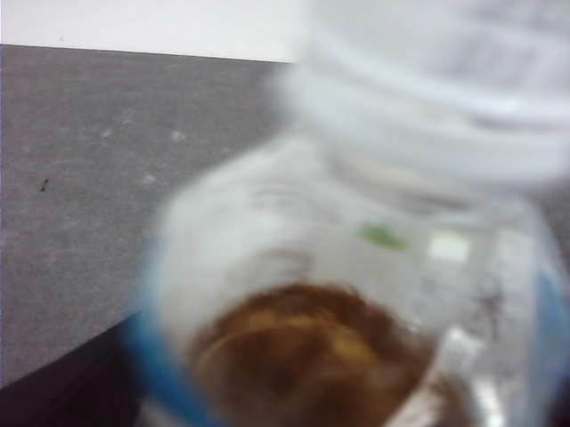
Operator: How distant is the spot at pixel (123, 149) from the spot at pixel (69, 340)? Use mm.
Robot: 198 mm
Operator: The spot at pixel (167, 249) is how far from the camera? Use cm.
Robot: 29.6 cm
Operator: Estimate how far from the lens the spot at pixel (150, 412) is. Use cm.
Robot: 17.7 cm
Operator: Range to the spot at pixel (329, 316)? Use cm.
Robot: 21.1 cm
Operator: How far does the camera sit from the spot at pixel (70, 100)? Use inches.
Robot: 17.0 in
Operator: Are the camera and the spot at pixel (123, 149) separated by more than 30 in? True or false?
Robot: false
